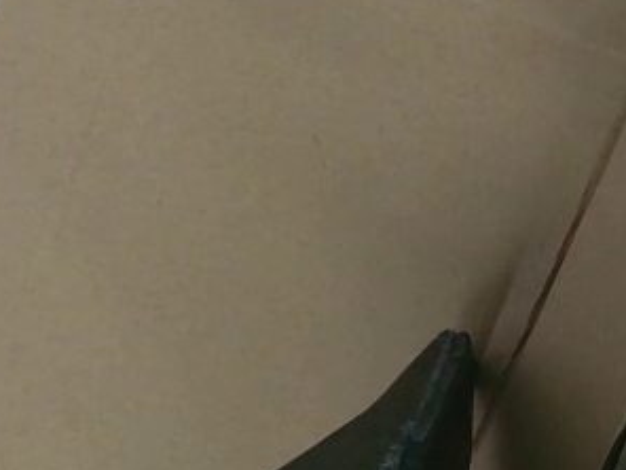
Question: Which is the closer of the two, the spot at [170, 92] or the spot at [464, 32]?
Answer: The spot at [464, 32].

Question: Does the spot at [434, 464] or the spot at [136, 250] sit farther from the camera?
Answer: The spot at [136, 250].

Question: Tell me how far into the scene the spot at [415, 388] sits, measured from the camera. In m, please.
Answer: 0.120 m.

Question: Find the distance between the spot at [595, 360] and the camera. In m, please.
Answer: 0.125 m.

